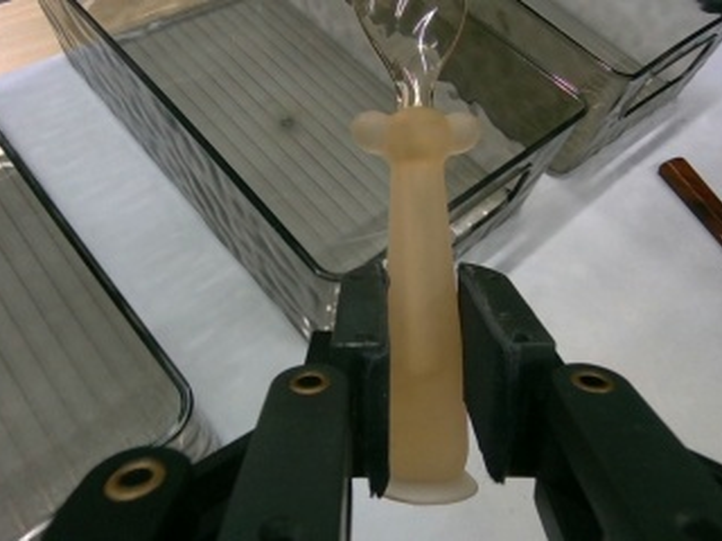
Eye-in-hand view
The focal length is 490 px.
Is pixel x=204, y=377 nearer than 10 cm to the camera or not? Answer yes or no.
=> no
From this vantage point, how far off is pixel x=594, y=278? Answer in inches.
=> roughly 10.3 in
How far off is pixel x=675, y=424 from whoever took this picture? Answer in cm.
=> roughly 22.6 cm
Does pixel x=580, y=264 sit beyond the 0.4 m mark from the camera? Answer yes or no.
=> no
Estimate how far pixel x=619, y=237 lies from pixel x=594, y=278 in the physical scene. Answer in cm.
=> roughly 3.6 cm
